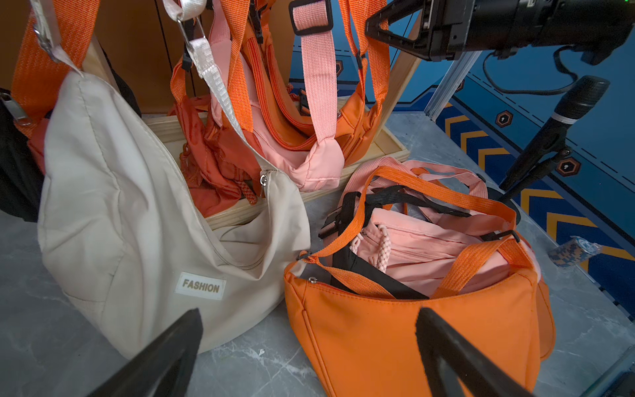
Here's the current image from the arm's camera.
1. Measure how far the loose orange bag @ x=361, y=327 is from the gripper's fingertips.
17.4 cm
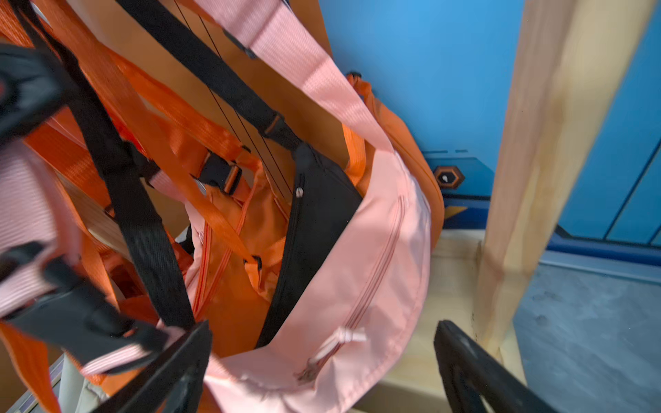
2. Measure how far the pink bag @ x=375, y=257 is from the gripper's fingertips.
14.2 cm
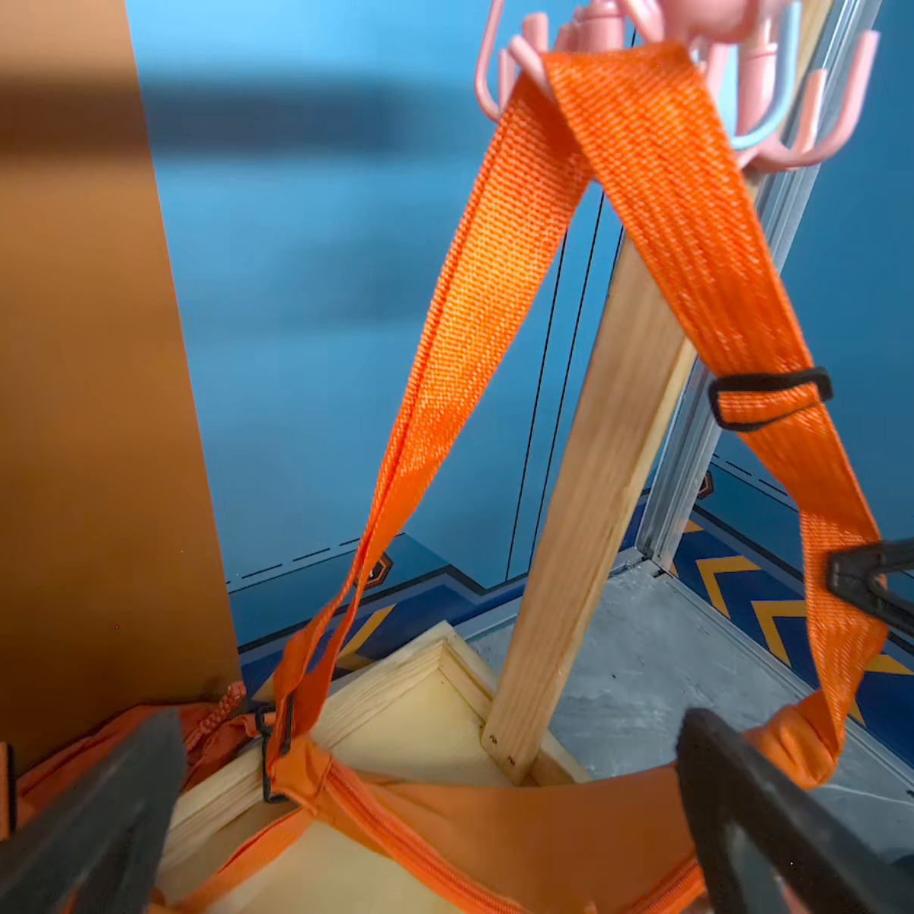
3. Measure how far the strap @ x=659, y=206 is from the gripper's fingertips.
13.2 cm
